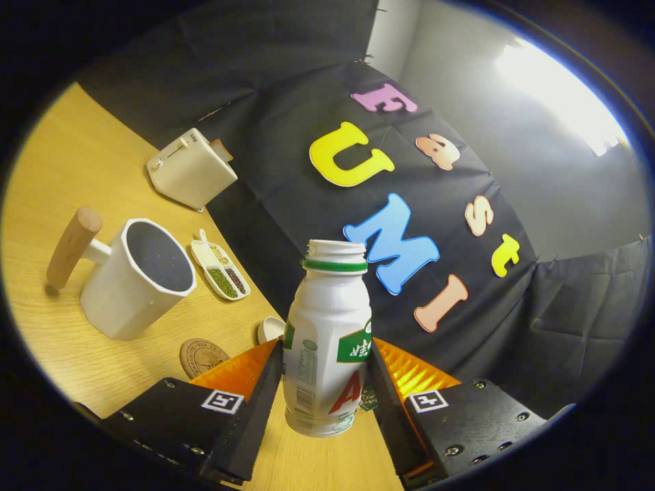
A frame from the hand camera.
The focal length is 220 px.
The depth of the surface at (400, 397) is 0.069 m.
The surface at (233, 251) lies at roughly 0.807 m from the camera.
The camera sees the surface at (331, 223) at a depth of 0.841 m.
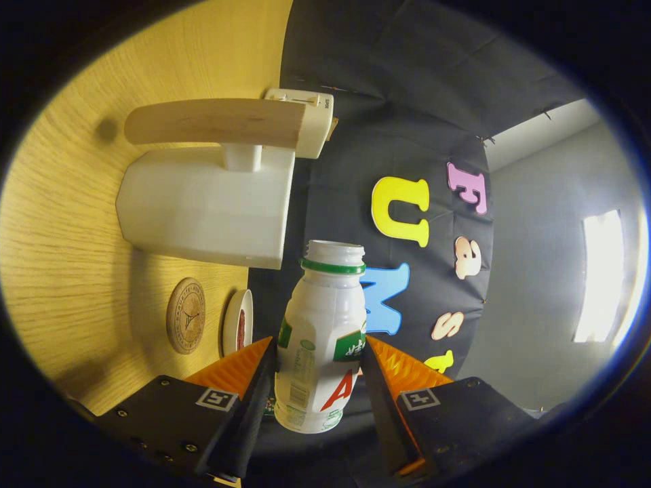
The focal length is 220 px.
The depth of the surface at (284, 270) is 0.797 m.
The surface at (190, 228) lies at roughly 0.107 m from the camera.
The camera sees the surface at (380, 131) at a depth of 0.989 m.
